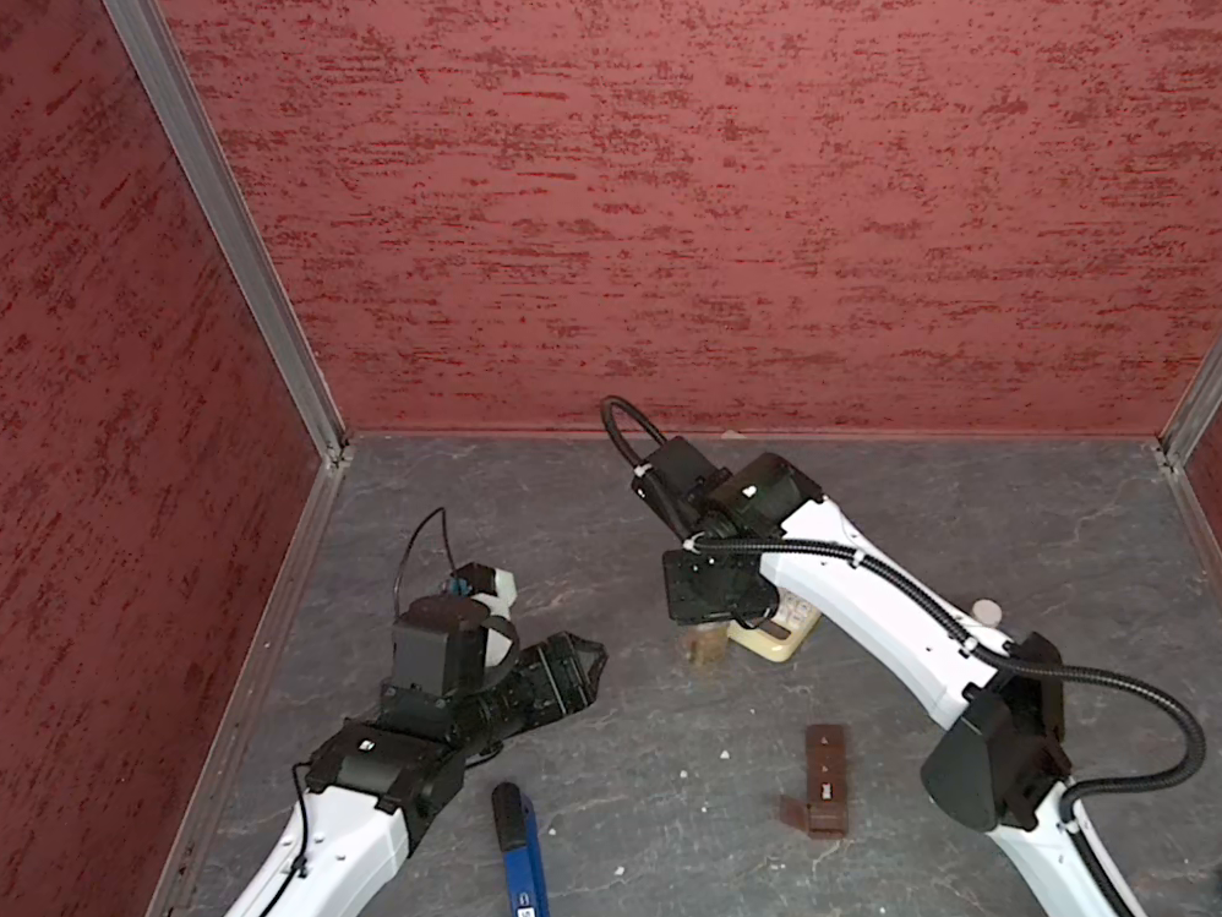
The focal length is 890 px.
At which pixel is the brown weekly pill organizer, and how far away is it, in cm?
(823, 811), 89.2 cm
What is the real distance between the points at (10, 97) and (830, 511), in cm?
72.5
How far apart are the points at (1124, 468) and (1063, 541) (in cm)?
16.7
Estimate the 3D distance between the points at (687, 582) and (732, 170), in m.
0.455
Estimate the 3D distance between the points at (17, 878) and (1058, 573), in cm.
108.9
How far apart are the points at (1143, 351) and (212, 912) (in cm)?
123.5
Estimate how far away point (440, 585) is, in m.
1.088
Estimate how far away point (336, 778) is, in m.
0.560
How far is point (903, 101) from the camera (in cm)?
89.5
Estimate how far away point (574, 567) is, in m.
1.106
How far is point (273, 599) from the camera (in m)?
1.136
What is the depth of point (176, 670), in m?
0.932
